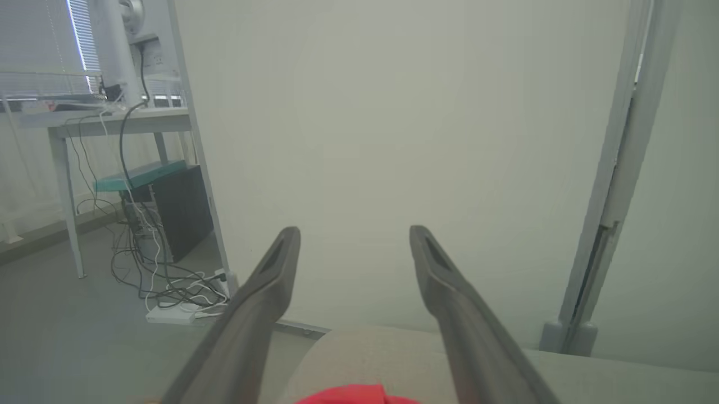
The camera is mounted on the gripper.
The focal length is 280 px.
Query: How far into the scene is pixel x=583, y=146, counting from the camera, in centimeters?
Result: 52.3
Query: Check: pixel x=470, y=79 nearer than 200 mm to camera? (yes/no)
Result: no
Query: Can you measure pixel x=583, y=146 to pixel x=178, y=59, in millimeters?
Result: 962
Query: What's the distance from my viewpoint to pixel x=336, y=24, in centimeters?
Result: 57.1
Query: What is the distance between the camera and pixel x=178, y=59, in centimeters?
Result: 69.4
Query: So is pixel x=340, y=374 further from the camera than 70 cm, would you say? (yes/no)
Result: no
